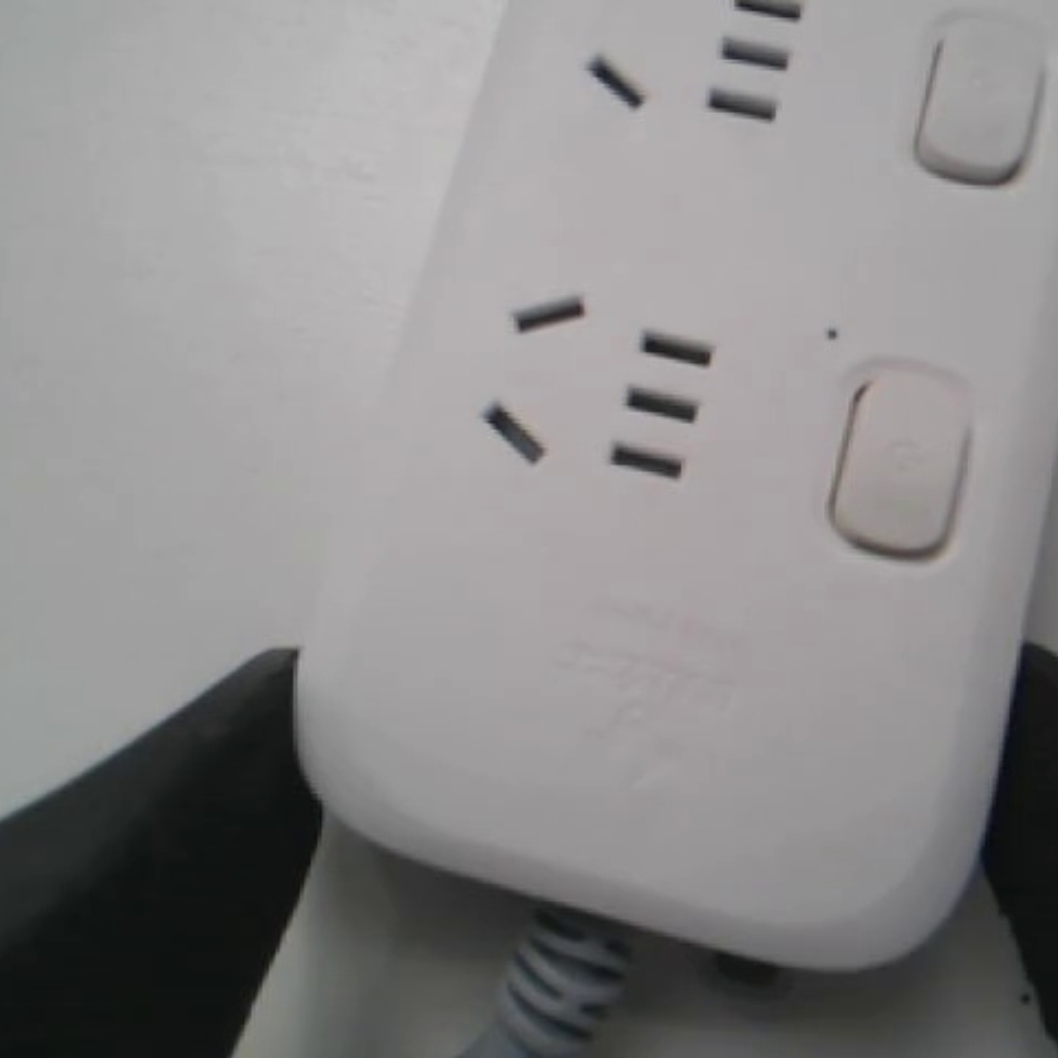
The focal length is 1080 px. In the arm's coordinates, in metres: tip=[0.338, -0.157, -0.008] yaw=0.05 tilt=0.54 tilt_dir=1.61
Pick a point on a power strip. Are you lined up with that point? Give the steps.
Power strip: at (713, 554)
Where the gripper would land: (656, 769)
Error right in the picture ≈ 0.005 m
Error up in the picture ≈ 0.022 m
Picture right, in the arm's axes = (cos(yaw), sin(yaw)) = (cos(0.05), sin(0.05)) = (0.999, 0.050)
Picture up, in the arm's axes = (-sin(yaw), cos(yaw)) = (-0.050, 0.999)
Move = error right × picture right + error up × picture up = 0.005 × (0.999, 0.050) + 0.022 × (-0.050, 0.999) = (0.004, 0.022) m
Target = tip + move = (0.338, -0.157) + (0.004, 0.022) = (0.342, -0.135) m
Distance to move = √(0.004² + 0.022²) = 0.022 m
Lined up (within 0.02 m)? 0.022 ≥ 0.02, so no
